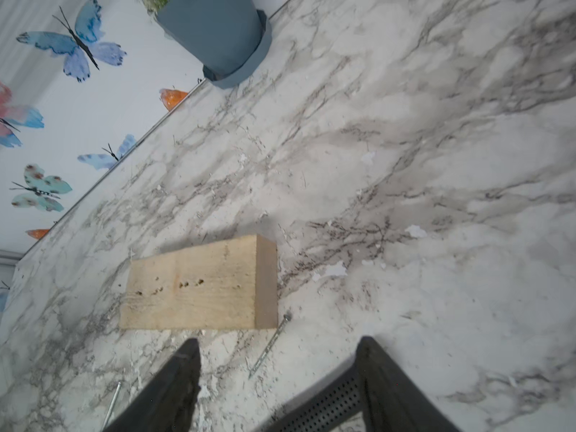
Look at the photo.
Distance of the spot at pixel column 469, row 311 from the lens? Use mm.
Around 175 mm.

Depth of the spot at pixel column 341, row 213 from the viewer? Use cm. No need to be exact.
The depth is 24 cm.

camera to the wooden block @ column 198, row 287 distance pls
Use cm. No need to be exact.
24 cm.

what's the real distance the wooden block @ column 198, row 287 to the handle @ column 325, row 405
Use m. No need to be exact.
Approximately 0.15 m.

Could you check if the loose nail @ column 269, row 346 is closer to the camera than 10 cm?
No

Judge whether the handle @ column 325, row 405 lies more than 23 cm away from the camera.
No

